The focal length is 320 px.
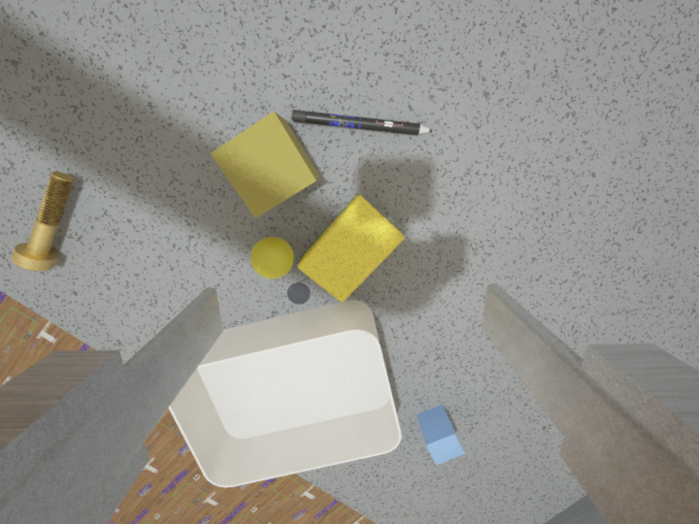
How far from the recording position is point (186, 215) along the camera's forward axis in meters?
0.310

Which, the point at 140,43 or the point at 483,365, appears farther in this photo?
the point at 483,365

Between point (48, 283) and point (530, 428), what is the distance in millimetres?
573

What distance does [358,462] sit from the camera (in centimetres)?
41.7

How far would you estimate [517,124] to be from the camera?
296 mm

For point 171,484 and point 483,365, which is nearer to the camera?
point 483,365

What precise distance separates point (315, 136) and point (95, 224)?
0.226 meters

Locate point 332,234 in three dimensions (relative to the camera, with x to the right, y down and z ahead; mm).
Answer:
(-15, -25, 293)

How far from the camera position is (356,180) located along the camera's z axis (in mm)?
306

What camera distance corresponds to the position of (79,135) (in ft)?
0.934

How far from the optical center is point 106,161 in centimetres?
29.2

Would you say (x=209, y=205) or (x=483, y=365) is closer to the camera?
(x=209, y=205)

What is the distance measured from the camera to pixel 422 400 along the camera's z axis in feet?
1.279

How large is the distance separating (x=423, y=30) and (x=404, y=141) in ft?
0.287

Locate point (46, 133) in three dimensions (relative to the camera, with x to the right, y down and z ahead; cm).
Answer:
(-26.6, -11.3, 28.3)

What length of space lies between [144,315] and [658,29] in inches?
21.62

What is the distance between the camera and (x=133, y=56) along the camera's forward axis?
26.8 centimetres
